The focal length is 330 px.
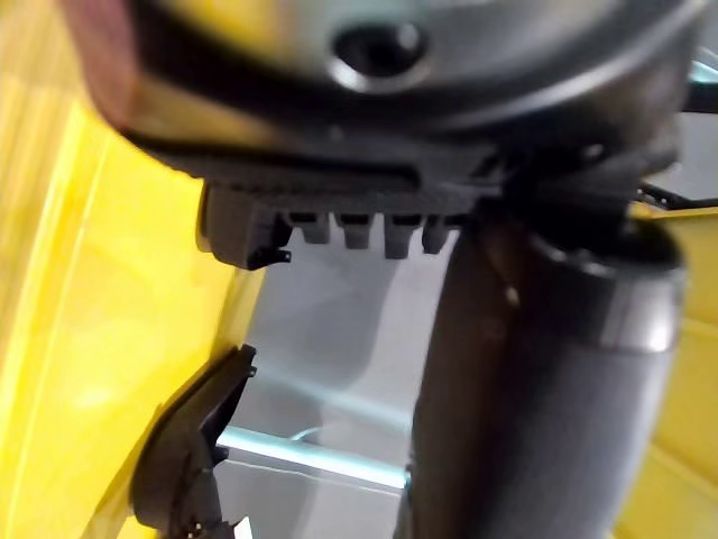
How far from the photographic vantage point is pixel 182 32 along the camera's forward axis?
0.040 m

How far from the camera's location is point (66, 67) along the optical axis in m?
0.123

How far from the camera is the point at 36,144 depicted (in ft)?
0.407

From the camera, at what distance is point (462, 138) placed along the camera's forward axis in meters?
0.045

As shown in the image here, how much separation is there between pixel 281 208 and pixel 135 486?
14.18 inches

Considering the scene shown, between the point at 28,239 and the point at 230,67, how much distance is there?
15.2 cm

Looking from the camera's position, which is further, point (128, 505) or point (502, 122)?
point (128, 505)

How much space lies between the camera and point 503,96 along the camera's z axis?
0.136 feet

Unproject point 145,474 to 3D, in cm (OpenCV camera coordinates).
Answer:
(-20.9, 17.1, 30.5)

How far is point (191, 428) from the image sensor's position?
33.4cm

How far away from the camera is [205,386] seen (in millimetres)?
392

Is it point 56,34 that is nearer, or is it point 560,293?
point 560,293

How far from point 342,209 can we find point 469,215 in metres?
0.028

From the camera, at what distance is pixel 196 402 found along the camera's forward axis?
36.2 centimetres

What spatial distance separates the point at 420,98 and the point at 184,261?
0.286 meters

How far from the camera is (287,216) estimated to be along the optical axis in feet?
0.307

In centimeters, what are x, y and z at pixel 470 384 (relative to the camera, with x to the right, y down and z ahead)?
(1.5, 1.5, 5.2)

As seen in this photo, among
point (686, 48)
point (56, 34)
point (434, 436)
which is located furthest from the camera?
point (56, 34)

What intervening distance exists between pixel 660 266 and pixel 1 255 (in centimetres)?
20.0

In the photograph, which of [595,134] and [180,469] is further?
[180,469]

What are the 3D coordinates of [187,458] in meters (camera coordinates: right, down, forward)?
(-0.176, 0.162, 0.316)

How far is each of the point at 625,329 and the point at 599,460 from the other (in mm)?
19

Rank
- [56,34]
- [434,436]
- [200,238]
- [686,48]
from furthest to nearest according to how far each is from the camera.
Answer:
[200,238]
[56,34]
[434,436]
[686,48]
